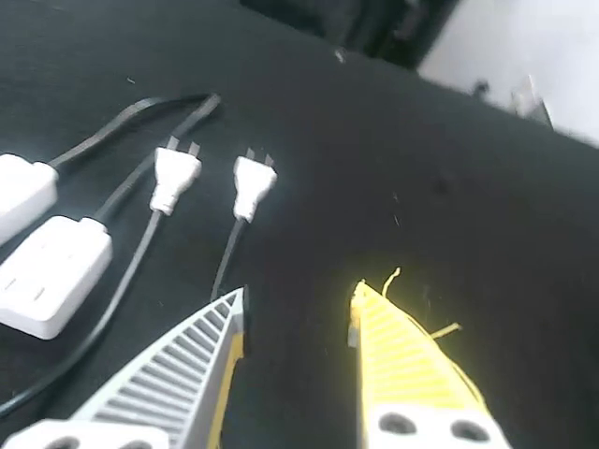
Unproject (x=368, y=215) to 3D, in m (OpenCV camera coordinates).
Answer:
(0.052, -0.003, 0.277)

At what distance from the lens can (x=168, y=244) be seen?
22.3 centimetres

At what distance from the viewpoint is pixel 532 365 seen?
244mm

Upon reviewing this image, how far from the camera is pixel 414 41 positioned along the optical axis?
3.200 feet

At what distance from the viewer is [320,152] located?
30.1 centimetres

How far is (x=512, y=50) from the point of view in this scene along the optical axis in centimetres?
106.8

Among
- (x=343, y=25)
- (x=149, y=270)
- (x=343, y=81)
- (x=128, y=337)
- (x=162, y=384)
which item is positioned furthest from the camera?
(x=343, y=25)

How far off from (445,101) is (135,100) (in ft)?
0.88

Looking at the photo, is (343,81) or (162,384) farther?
(343,81)

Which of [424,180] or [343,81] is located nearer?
[424,180]

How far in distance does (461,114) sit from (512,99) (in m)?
0.85

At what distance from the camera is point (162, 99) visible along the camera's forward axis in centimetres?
28.1

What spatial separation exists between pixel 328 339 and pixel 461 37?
115.3cm

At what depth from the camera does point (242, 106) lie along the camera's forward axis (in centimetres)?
30.5

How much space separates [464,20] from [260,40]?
95.9 centimetres

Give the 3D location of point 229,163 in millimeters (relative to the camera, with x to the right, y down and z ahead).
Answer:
(-37, -36, 269)

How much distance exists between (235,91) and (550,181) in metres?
0.27

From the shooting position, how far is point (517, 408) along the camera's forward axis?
22.5 centimetres

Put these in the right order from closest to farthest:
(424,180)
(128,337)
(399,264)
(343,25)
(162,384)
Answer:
(162,384)
(128,337)
(399,264)
(424,180)
(343,25)

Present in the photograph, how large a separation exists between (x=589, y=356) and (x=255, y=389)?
20.9 cm

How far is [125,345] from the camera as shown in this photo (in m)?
0.19

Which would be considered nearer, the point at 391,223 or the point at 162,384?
the point at 162,384

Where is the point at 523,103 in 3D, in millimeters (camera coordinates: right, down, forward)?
(587, -291, 1071)
